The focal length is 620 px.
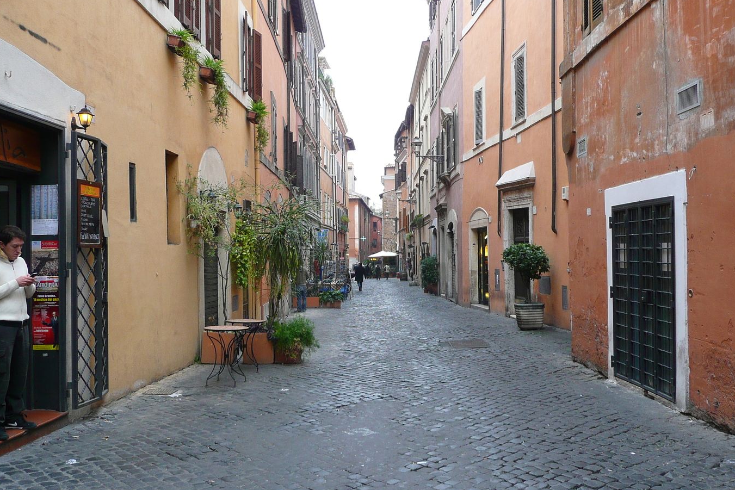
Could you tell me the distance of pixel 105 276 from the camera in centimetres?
638

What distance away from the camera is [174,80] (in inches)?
343

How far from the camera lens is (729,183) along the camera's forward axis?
5.47 metres

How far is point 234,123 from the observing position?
12.1 metres

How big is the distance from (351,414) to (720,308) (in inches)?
142

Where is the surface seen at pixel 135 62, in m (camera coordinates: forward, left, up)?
(7.35, 2.75, 2.17)

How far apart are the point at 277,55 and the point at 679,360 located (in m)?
14.5

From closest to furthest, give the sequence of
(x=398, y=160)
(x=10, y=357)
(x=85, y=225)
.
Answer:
(x=10, y=357)
(x=85, y=225)
(x=398, y=160)

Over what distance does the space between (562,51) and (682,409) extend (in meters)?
8.44

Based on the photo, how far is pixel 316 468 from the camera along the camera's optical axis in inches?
185

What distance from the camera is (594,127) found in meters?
8.47

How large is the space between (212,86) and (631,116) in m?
6.67

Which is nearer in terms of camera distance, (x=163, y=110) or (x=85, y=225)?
(x=85, y=225)

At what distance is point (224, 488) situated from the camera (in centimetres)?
427

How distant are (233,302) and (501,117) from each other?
8.79 m

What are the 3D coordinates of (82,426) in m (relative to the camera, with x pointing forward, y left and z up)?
(5.76, 2.64, -1.68)

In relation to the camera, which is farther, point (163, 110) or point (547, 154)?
point (547, 154)

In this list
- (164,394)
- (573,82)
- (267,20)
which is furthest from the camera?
(267,20)

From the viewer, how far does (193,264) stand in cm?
954

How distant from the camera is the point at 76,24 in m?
5.96

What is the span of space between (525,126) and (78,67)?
11276mm

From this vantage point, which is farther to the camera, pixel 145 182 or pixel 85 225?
pixel 145 182

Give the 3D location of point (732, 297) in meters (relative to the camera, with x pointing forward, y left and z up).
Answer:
(5.51, -3.18, -0.46)
